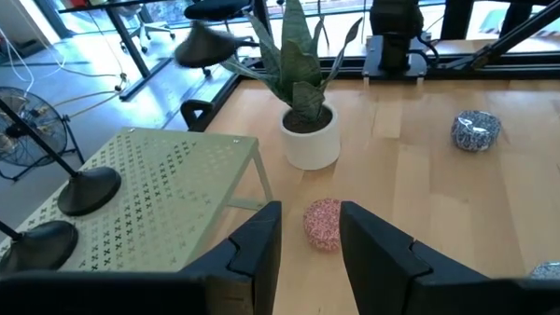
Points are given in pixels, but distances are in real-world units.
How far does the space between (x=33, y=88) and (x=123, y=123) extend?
1.826 meters

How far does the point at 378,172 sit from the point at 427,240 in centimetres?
12.8

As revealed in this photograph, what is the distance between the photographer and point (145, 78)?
2.972m

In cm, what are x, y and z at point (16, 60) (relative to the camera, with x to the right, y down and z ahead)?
(-352.2, -130.3, 403.2)

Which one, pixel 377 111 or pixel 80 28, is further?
pixel 80 28

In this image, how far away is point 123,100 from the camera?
2.770 meters

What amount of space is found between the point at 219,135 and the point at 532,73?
0.593m

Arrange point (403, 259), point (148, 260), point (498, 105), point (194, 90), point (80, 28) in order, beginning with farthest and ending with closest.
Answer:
point (80, 28)
point (194, 90)
point (498, 105)
point (148, 260)
point (403, 259)

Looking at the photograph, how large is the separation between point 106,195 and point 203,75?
2711 mm

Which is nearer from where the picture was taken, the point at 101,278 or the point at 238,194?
the point at 101,278

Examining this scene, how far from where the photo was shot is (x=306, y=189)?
1.548ft

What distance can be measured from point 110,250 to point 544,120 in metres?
0.641

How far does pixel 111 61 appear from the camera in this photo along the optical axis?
3537 mm

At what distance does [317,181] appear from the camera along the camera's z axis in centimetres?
47.9

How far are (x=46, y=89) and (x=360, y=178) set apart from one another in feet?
13.008

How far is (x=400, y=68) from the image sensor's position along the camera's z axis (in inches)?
24.71

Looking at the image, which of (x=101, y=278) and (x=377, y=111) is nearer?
(x=101, y=278)

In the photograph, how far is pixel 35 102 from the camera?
202.6 centimetres

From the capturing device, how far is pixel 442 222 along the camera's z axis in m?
0.388

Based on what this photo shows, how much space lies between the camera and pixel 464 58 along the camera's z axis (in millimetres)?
611

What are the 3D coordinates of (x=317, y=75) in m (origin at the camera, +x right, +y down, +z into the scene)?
(0.048, -0.106, 0.388)

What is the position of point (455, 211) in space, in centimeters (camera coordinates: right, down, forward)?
(23.2, 7.1, 39.6)

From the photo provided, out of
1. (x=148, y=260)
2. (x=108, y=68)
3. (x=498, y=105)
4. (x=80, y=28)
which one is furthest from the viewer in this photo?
(x=80, y=28)
